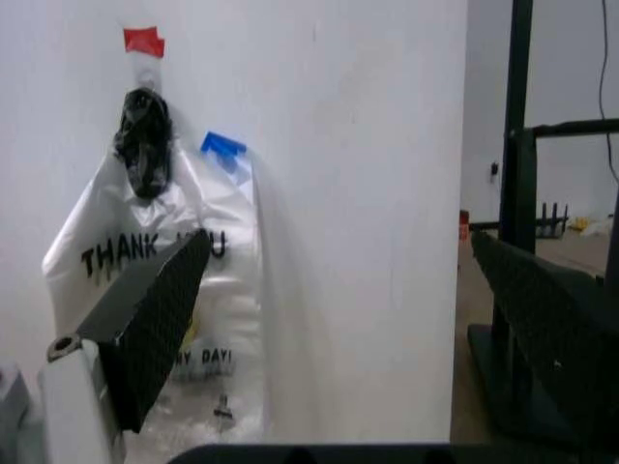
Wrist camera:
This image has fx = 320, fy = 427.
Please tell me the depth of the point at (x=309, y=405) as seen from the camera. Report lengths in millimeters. 571 millimeters.
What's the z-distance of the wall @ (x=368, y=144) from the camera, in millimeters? 507 millimeters.
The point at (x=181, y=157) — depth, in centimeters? 47.3 centimeters.
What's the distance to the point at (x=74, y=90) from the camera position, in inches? 18.8 inches.
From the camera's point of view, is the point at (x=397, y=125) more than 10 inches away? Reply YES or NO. YES.
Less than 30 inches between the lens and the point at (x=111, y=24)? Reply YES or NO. YES.
